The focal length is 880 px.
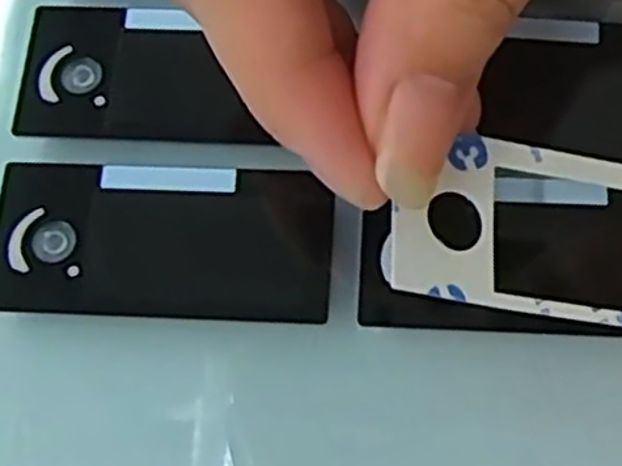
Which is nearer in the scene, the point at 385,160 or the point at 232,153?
the point at 385,160

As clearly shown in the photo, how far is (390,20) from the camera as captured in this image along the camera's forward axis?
0.119 m

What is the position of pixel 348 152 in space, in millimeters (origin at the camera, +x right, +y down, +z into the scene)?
(5, -11, 122)

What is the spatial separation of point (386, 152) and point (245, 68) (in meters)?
0.023

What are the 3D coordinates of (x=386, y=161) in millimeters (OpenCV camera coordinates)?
(11, -10, 122)

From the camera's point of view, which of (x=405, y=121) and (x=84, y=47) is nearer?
(x=405, y=121)

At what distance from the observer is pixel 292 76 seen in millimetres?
117

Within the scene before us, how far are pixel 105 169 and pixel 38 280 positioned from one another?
0.075 feet

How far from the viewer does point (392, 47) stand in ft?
0.392

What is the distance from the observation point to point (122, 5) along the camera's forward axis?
17.1 cm

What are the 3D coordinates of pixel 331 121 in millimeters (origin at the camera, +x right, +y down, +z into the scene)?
(3, -15, 120)

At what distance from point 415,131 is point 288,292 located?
1.63 inches

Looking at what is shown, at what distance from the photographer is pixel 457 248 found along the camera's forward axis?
0.131 metres

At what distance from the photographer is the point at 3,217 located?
0.517 feet

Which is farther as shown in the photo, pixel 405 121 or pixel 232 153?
pixel 232 153

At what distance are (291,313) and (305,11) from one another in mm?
54

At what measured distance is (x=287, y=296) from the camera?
0.491ft

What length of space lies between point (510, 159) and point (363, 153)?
0.028 m

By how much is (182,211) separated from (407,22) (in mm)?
57

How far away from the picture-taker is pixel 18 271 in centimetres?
15.5

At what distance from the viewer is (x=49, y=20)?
0.171 metres
